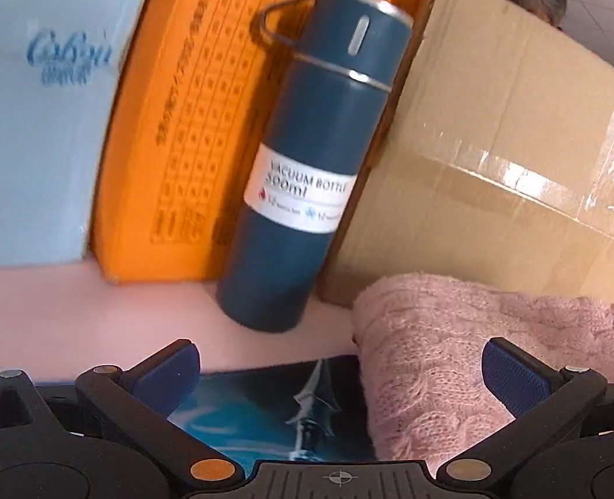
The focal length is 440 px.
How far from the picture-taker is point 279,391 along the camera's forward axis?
0.24 meters

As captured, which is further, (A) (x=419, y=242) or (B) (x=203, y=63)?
(A) (x=419, y=242)

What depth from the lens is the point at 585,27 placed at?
133.28 inches

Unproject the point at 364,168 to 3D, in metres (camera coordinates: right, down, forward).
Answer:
(0.044, -0.062, 0.328)

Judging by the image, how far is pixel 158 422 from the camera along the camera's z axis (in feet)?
0.26

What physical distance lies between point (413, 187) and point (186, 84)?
0.18 metres

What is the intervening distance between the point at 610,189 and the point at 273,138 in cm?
30.0

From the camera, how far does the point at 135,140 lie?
0.812ft

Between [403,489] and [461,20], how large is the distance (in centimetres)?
31.8

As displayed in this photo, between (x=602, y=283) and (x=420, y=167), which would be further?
(x=602, y=283)

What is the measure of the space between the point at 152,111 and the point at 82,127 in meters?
0.05

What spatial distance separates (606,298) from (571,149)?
0.16 metres

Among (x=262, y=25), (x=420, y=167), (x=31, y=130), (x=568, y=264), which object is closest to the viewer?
(x=31, y=130)

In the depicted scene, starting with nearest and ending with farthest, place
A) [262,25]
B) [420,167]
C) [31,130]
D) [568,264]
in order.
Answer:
[31,130] → [262,25] → [420,167] → [568,264]

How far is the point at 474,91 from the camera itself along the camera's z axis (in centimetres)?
29.5

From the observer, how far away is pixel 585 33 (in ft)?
11.63

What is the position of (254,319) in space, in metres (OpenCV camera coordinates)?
(-0.036, 0.048, 0.294)

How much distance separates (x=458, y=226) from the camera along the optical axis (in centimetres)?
33.1

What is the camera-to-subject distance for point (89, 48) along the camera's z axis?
217 millimetres

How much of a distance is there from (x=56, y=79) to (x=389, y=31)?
0.653 ft

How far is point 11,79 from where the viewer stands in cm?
19.4

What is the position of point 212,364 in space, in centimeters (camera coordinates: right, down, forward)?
(-5.6, 6.7, 24.5)

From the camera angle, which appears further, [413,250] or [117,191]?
[413,250]
